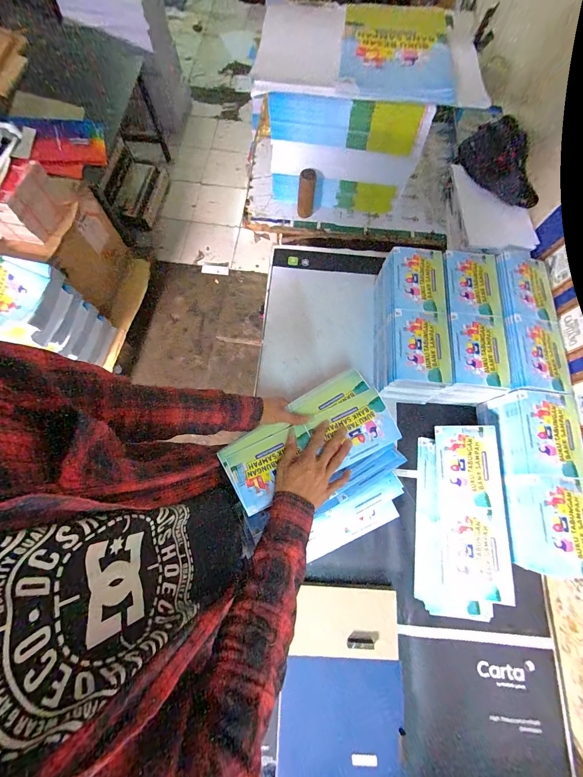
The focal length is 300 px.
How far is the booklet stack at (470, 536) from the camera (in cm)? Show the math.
Opposite edges: (465, 425), (464, 618)
Physical span ≈ 37.2 cm
Apparent span = √((465 - 464)² + (618 - 425)²) = 193 px
Distance from the camera = focal length × physical span / apparent span = 300 × 37.2 / 193 = 57.8 cm
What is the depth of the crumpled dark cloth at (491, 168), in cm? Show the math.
Opposite edges: (508, 115), (508, 205)
Physical span ≈ 23.2 cm
Apparent span = 205 - 115 = 90 px
Distance from the camera = focal length × physical span / apparent span = 300 × 23.2 / 90 = 77.3 cm
